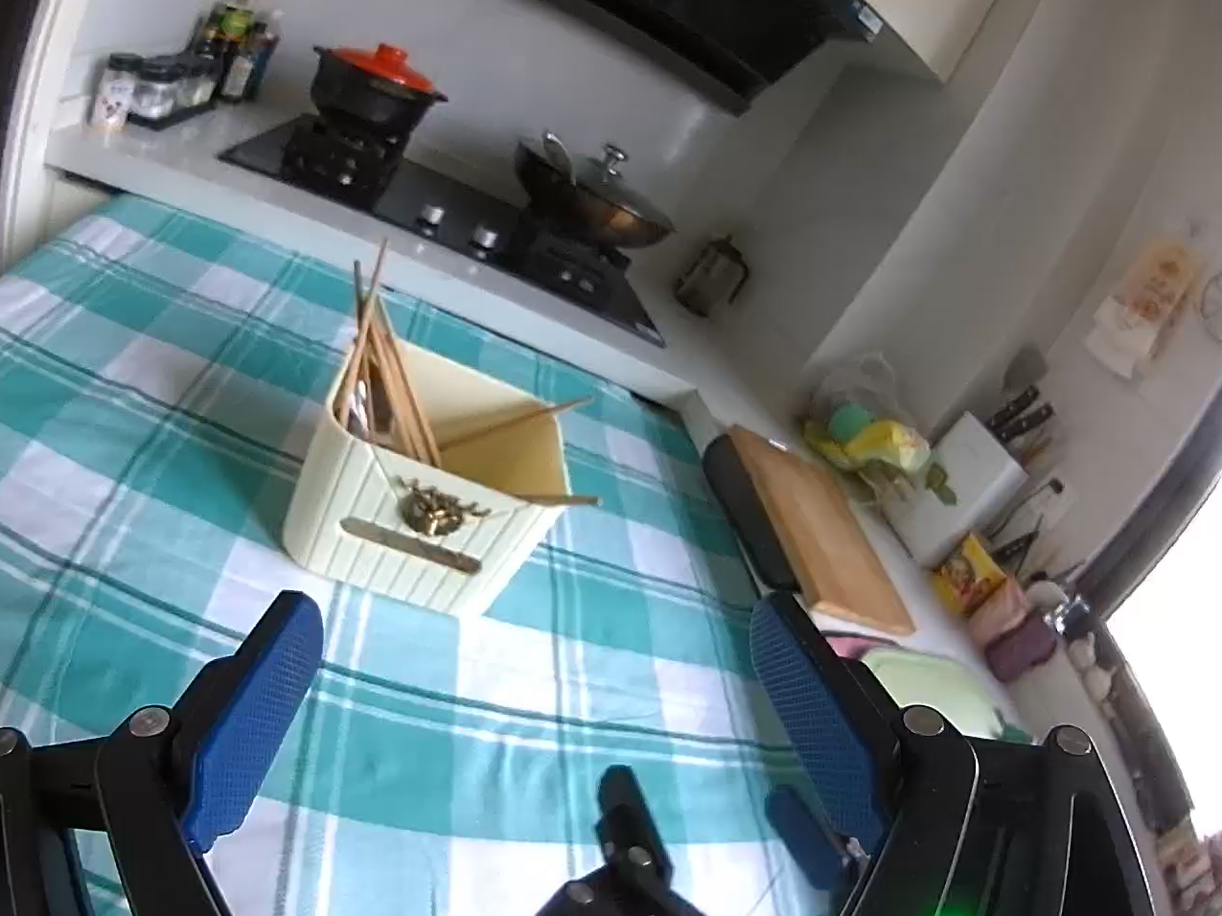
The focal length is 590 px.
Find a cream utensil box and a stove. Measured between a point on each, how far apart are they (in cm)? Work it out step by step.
Cream utensil box: at (425, 536), depth: about 36.1 cm
Stove: at (360, 171), depth: about 86.9 cm
Gap in the image plane: about 53.8 cm
Depth gap = 86.9 - 36.1 = 50.8 cm
Distance = sqrt(gap in the image plane^2 + depth gap^2) = sqrt(53.8^2 + 50.8^2) = 74.0 cm
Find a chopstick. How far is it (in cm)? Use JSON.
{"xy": [541, 410], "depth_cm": 45.1}
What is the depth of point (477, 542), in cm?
37.0
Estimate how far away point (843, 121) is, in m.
1.044
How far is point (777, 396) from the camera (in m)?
1.032
